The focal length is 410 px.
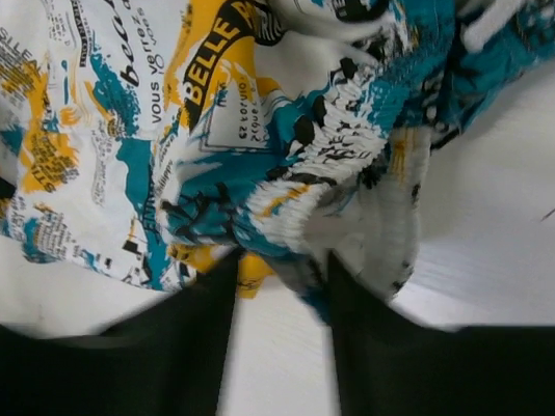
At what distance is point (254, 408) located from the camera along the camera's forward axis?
31.4 cm

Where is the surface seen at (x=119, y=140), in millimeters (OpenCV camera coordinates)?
(-116, -50, 303)

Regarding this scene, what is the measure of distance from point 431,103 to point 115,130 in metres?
0.230

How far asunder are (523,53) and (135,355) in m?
0.152

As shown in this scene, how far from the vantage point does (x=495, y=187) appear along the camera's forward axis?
0.180 metres

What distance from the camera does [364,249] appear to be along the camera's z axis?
187 millimetres

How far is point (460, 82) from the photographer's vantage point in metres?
0.150

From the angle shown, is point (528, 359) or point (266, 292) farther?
point (266, 292)

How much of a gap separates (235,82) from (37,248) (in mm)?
306

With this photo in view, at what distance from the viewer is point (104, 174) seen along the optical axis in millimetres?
321

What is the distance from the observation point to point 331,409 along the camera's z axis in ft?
0.271

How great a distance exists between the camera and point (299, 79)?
174 millimetres

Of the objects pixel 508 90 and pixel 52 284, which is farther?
pixel 52 284

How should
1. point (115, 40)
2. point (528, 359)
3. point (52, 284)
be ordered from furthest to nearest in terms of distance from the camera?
point (52, 284), point (115, 40), point (528, 359)

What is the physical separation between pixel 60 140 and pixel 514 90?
32.7 centimetres

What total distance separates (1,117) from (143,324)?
411 millimetres

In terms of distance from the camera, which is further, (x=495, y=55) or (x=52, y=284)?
(x=52, y=284)

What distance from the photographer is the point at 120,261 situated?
31.9 cm

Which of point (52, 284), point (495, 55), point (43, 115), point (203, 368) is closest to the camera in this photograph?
point (203, 368)

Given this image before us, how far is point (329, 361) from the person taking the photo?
0.084 metres

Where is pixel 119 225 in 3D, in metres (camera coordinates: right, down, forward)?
(-0.121, 0.013, 0.317)

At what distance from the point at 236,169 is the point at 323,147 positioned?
34mm

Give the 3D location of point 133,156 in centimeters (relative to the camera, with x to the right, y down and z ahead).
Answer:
(-10.4, -3.8, 29.9)
